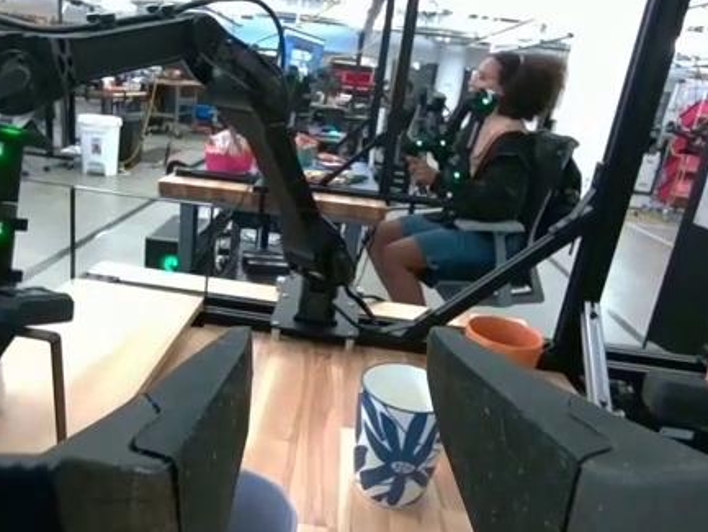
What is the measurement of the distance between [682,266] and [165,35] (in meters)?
3.156

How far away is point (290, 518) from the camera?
32.2cm

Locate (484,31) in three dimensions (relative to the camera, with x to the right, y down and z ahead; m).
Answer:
(1.065, -1.930, 4.452)

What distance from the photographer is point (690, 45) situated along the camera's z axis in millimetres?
4423

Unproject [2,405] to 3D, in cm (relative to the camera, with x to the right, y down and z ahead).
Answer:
(-31.6, 12.5, 44.4)

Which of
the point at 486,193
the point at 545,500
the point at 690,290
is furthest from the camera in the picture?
the point at 690,290

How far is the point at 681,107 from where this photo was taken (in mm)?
4530

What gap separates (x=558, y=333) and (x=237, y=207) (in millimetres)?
1272

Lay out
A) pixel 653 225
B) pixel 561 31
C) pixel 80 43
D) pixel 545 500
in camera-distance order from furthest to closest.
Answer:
1. pixel 653 225
2. pixel 561 31
3. pixel 80 43
4. pixel 545 500

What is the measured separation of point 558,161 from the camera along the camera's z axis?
1928mm

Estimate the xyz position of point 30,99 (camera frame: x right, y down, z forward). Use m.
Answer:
(-0.238, -0.123, 0.362)

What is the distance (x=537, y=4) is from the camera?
4.289 metres

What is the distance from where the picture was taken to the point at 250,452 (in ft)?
1.706

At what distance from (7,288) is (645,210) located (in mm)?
5288

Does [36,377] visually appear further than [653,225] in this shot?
No

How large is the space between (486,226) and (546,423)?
1899mm

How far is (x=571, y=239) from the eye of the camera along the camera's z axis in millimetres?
729

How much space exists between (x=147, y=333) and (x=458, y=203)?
1.487m

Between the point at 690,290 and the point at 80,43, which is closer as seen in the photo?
the point at 80,43

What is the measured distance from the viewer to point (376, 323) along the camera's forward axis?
80.3cm

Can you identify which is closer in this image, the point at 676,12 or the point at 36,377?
the point at 36,377

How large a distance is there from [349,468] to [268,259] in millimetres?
2346

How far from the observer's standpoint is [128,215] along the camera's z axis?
13.329ft
